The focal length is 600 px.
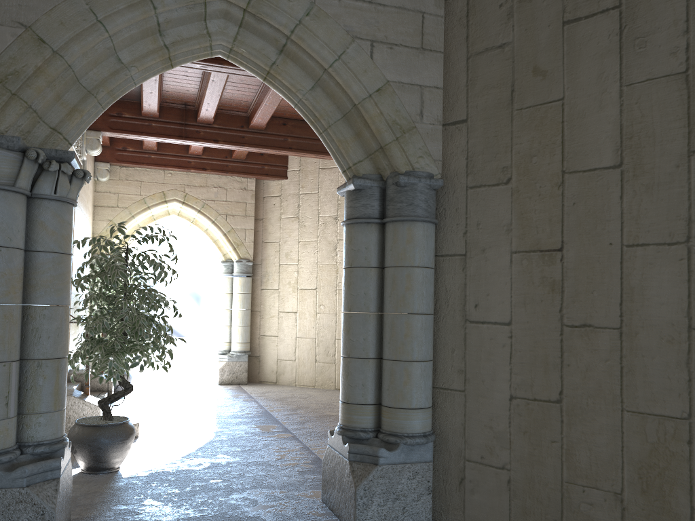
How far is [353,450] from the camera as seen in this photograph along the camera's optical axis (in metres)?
2.94

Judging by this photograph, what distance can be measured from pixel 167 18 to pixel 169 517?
2401 millimetres

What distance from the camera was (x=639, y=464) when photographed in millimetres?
2415

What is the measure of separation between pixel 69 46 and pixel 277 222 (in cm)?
615

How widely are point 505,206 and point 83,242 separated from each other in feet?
8.57

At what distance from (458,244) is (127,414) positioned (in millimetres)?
3598

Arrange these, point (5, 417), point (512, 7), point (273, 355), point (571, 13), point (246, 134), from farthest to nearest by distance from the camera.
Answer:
point (273, 355) → point (246, 134) → point (512, 7) → point (571, 13) → point (5, 417)

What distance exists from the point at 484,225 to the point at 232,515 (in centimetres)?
195

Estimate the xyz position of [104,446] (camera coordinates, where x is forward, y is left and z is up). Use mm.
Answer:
(3716, 1504, -974)

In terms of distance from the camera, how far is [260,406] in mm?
6616

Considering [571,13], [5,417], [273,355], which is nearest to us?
[5,417]

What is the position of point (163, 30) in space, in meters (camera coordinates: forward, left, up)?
(2.79, 0.85, 1.19)

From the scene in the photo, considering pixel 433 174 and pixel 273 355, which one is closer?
pixel 433 174

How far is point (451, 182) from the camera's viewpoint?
3.10 metres

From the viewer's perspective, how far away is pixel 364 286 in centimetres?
306

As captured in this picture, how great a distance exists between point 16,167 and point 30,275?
1.49 feet

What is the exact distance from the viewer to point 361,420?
3036 millimetres

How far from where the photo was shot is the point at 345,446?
9.82ft

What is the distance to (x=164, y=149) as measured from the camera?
8093 mm

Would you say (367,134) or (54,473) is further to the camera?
(367,134)

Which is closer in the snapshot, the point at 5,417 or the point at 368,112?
the point at 5,417

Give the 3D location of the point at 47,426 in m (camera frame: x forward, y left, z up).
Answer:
(2.59, 1.30, -0.60)

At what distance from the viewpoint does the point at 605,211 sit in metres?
2.55
